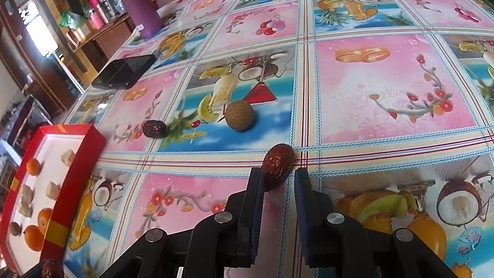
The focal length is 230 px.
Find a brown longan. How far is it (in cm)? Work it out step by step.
Location: (240, 115)
Edge pixels: (229, 104), (251, 126)
Size in the image = sqrt((251 - 229)**2 + (126 - 104)**2) = 31 px
True size ~ 2.3 cm
Depth = focal length * true size / size in the image = 230 * 2.3 / 31 = 17.1 cm
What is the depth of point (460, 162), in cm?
10.7
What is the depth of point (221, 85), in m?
0.222
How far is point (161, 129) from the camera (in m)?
0.190
